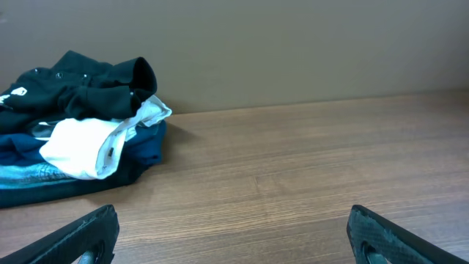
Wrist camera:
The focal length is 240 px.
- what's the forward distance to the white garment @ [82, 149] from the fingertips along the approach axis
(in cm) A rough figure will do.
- Close to 20 cm.
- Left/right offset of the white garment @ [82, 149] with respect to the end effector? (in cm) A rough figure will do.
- 20 cm left, more or less.
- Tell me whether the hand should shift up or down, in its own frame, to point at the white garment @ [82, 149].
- It's down.
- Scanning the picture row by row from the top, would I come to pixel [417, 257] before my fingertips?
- No.
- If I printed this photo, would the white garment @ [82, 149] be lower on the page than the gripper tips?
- No.
